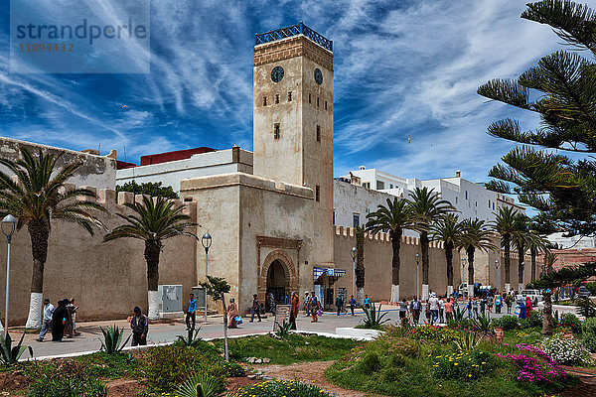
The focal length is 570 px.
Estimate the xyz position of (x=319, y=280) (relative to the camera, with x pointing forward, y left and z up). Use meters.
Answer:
(38.03, -1.43, -5.50)

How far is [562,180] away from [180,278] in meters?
23.2

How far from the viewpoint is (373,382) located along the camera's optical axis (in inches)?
457

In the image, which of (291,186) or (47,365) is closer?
(47,365)

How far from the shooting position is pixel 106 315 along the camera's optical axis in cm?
2673

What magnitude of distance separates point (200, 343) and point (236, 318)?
9008 millimetres

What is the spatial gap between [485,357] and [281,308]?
9.98 m

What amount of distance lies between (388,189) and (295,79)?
131ft

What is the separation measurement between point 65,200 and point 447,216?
30958mm

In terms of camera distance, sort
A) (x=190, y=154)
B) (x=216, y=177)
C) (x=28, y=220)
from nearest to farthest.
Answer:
(x=28, y=220), (x=216, y=177), (x=190, y=154)

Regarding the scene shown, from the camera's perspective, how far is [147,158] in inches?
2349

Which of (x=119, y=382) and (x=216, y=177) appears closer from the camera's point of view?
(x=119, y=382)

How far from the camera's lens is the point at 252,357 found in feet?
47.9

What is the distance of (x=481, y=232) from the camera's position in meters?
51.2

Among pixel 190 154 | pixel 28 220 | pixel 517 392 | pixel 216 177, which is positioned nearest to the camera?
pixel 517 392

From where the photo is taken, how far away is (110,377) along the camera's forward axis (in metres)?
12.0

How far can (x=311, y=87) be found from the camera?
36.8 meters

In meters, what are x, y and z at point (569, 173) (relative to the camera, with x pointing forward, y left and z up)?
(11.12, -5.33, 0.50)

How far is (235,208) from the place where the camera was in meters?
30.7

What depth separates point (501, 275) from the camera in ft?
225

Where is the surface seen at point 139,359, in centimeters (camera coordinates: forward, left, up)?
(1324, 370, -377)

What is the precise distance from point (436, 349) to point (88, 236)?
18249mm

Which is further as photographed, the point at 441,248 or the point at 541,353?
the point at 441,248
